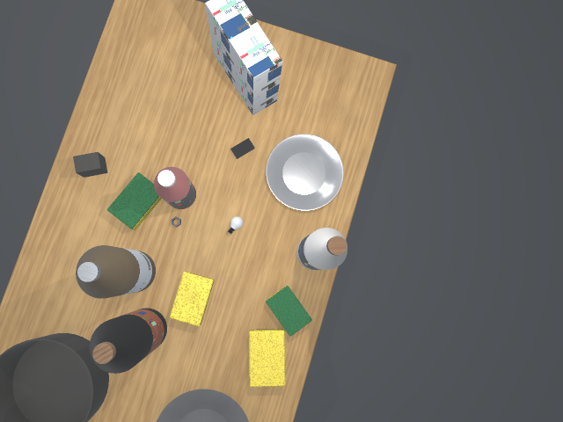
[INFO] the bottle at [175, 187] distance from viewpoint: 0.933 m
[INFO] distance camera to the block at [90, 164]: 1.041 m
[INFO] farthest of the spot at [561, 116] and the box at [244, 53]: the spot at [561, 116]
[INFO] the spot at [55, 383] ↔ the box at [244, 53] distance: 0.757 m
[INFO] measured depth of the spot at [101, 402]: 1.016 m
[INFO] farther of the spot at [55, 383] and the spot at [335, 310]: the spot at [335, 310]
